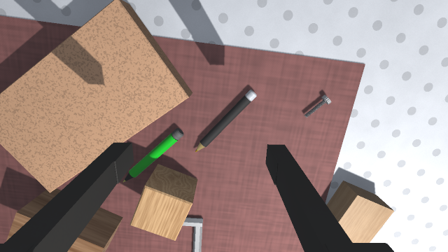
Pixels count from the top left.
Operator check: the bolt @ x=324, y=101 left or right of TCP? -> right
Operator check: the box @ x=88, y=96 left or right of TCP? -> left
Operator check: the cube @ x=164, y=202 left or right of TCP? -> left
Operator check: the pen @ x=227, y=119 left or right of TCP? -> right
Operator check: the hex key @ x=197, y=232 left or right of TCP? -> left
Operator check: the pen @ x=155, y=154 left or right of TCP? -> left
